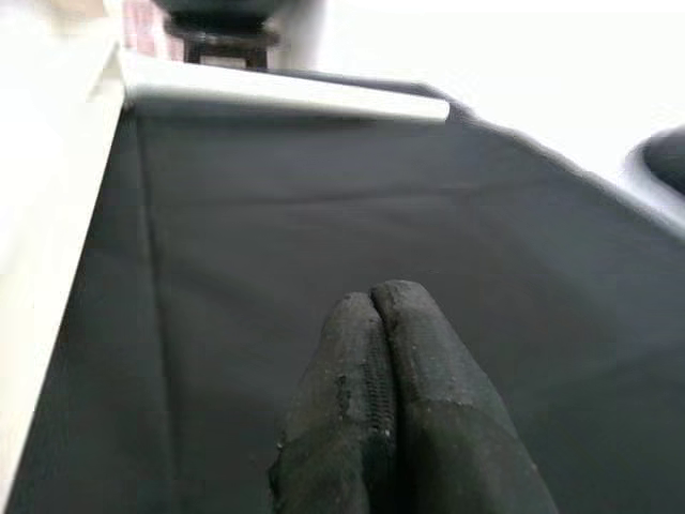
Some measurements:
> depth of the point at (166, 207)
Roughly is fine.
31 cm
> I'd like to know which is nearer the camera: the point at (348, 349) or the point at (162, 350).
The point at (348, 349)
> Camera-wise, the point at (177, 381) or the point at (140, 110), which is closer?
The point at (177, 381)
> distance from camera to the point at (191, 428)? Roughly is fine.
18 cm
